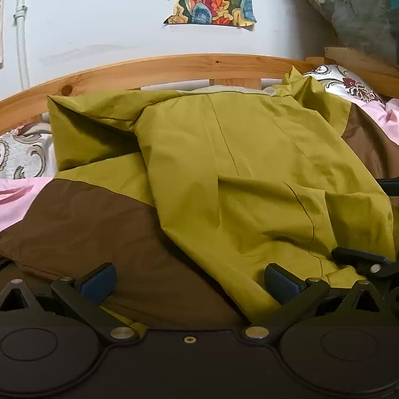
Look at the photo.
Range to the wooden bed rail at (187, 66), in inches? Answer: 14.8 inches from the camera.
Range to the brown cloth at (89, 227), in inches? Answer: 6.8 inches from the camera.
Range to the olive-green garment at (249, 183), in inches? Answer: 6.5 inches from the camera.
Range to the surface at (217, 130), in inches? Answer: 8.0 inches from the camera.
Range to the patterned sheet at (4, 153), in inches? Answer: 9.6 inches from the camera.
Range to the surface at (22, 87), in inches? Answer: 12.4 inches from the camera.
